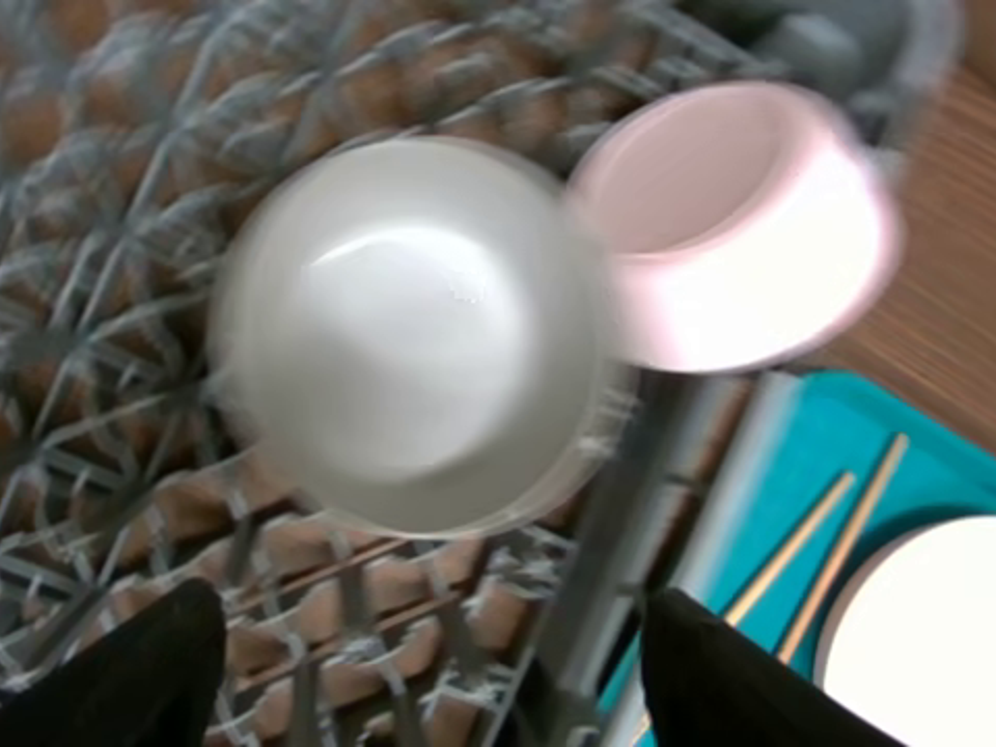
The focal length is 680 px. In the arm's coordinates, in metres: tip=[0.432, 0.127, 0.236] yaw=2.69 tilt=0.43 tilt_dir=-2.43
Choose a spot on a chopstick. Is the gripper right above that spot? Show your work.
Chopstick: at (897, 447)
Spot straight below the gripper: (347, 416)
Error right in the image ≈ 0.308 m
Error up in the image ≈ -0.022 m
Image right, in the arm's axes = (cos(yaw), sin(yaw)) = (cos(2.69), sin(2.69)) = (-0.900, 0.436)
Image up, in the arm's axes = (-sin(yaw), cos(yaw)) = (-0.436, -0.900)
Move = error right · image right + error up · image up = 0.308 · (-0.900, 0.436) + (-0.022) · (-0.436, -0.900) = (-0.268, 0.154) m
New position = tip + move = (0.432, 0.127) + (-0.268, 0.154) = (0.164, 0.281) m
Distance to move = √((-0.268)² + 0.154²) = 0.309 m
Lined up (within 0.02 m)? 0.309 ≥ 0.02, so no
